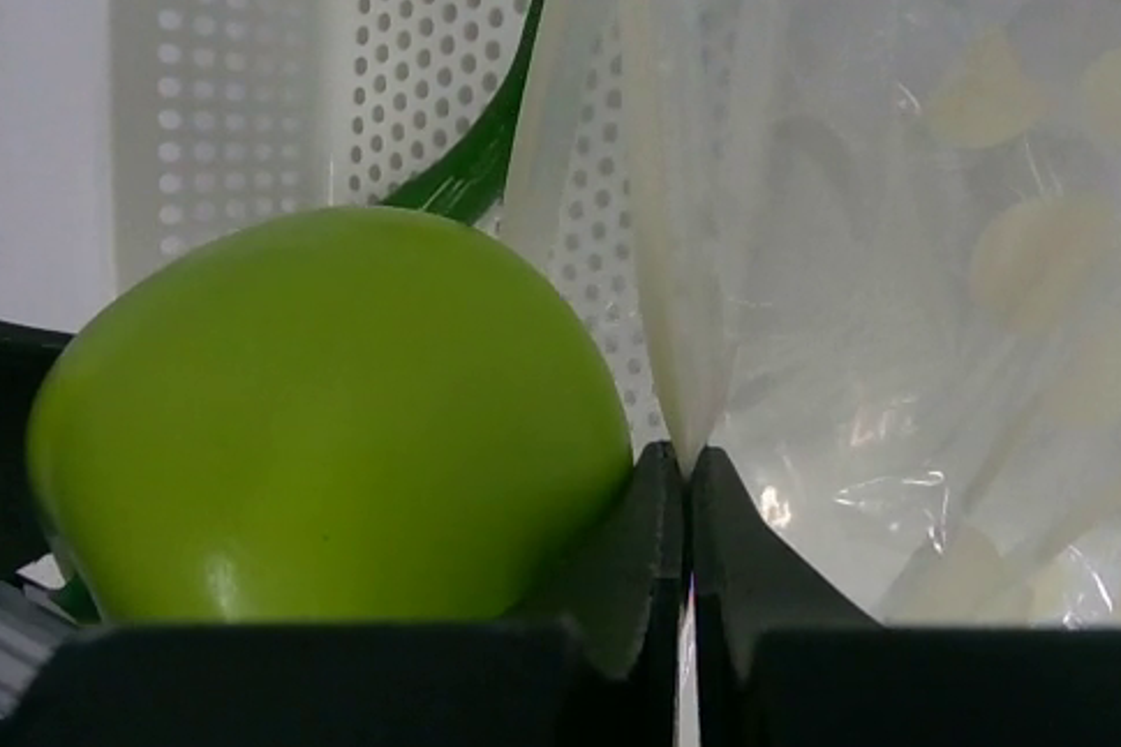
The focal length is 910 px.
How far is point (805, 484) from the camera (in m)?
0.333
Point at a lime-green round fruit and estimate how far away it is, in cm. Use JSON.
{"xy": [343, 417], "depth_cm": 10.7}
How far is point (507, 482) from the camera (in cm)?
11.3
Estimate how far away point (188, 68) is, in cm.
32.9
